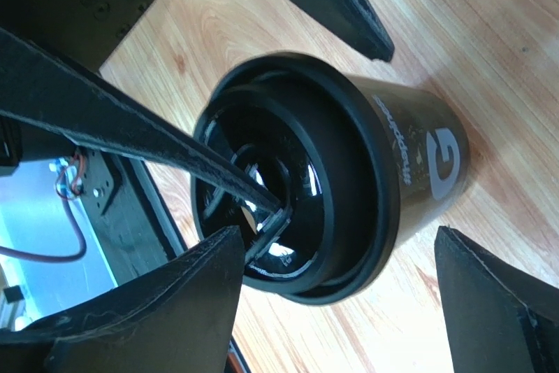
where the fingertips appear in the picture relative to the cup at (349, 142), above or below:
below
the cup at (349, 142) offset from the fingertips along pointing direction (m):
0.015
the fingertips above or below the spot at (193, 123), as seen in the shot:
below
